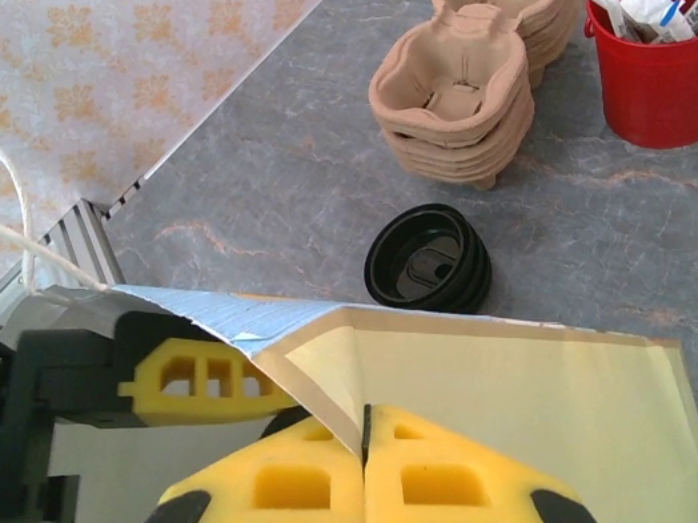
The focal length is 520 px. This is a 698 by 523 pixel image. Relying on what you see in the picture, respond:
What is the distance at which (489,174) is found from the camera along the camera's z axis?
387 mm

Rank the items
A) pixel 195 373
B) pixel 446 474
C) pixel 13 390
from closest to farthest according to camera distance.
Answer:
pixel 446 474 < pixel 13 390 < pixel 195 373

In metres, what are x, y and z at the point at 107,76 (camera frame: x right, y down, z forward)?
(-0.308, -0.236, 0.660)

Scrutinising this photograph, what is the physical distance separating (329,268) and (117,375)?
1.189 feet

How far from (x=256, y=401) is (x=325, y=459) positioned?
0.289ft

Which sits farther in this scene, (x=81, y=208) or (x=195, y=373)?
(x=81, y=208)

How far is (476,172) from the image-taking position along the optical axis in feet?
1.244

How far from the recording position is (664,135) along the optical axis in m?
0.369

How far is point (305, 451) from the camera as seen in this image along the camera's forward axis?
74mm

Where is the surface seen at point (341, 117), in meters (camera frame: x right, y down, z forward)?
(-0.008, -0.156, 0.560)

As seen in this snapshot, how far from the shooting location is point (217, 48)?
2.336ft

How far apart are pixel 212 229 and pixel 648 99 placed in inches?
17.44

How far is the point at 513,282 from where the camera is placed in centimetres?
40.3

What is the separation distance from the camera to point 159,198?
662 mm

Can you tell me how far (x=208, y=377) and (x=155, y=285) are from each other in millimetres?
489

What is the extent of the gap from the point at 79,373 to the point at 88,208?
2.262ft

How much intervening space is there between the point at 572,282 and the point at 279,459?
35.6 cm

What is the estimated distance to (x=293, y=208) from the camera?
544mm

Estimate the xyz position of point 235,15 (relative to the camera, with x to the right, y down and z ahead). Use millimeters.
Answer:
(-155, -334, 694)

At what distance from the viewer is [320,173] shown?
544 millimetres

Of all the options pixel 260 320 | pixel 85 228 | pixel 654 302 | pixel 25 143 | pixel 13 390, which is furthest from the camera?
pixel 85 228

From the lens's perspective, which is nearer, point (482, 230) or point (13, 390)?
point (13, 390)

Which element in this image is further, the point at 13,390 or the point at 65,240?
the point at 65,240
